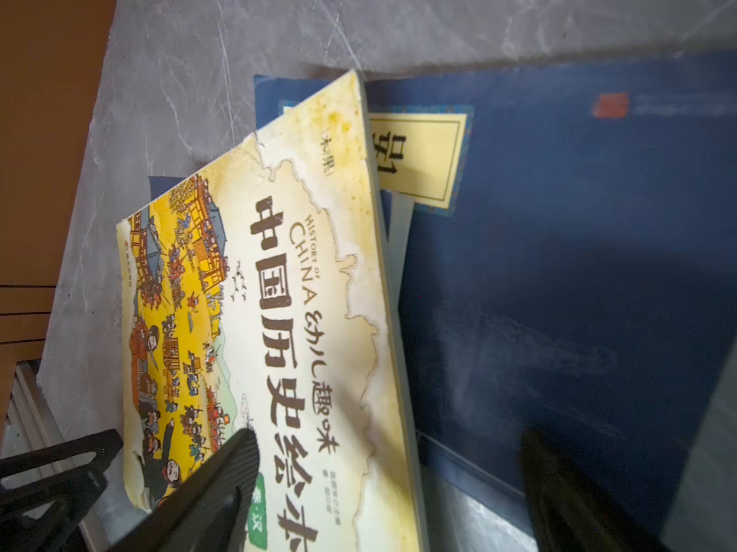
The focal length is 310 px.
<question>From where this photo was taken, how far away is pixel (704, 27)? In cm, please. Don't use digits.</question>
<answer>Eight centimetres.</answer>
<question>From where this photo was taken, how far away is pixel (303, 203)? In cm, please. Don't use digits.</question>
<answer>Twelve centimetres.</answer>
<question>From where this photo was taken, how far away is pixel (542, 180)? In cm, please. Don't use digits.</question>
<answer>Nine centimetres.</answer>
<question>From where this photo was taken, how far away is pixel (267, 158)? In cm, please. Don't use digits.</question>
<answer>Fourteen centimetres.</answer>
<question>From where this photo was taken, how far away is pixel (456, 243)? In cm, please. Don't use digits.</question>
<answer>Eleven centimetres.</answer>
